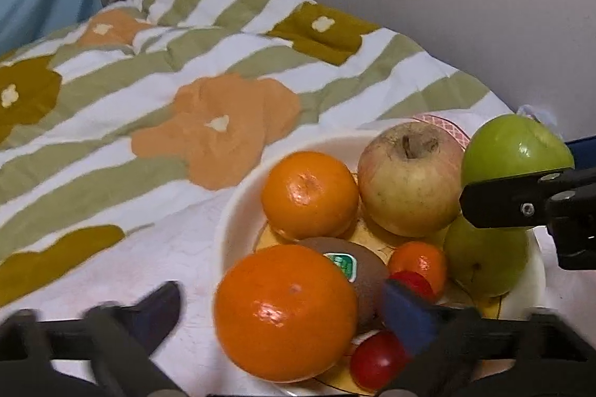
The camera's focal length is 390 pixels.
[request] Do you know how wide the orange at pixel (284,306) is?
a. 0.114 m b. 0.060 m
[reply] b
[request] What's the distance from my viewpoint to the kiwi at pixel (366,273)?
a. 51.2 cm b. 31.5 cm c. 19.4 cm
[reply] c
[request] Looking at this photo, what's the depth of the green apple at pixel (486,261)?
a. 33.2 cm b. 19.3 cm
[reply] b
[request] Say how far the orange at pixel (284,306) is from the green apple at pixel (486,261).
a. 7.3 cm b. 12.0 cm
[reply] b
